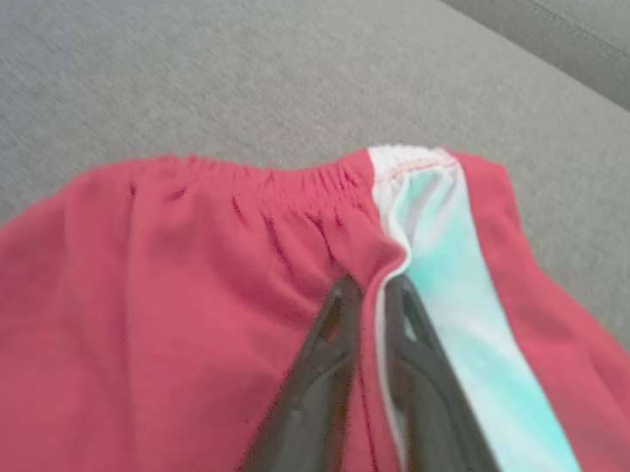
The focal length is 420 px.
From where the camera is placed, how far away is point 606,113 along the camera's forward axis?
0.22 metres

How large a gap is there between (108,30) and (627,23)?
40.3 cm

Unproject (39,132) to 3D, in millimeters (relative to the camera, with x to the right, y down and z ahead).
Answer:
(-95, -36, 157)

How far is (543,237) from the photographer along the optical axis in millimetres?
149

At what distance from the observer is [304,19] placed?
21.7cm

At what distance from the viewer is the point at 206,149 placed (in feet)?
0.52

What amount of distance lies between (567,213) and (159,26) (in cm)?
19.2

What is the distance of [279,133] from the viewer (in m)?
0.17

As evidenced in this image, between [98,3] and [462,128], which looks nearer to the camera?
[462,128]

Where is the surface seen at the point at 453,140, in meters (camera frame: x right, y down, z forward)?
(0.058, -0.041, 0.175)

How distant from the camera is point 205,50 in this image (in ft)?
0.63

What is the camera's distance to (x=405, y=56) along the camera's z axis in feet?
0.69

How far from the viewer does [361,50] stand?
20.7 cm

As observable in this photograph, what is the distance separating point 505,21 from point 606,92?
11.2 centimetres

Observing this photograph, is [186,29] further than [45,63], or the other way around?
[186,29]

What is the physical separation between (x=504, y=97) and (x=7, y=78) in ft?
0.70

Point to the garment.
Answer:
(159, 297)

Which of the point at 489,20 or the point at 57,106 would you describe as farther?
the point at 489,20
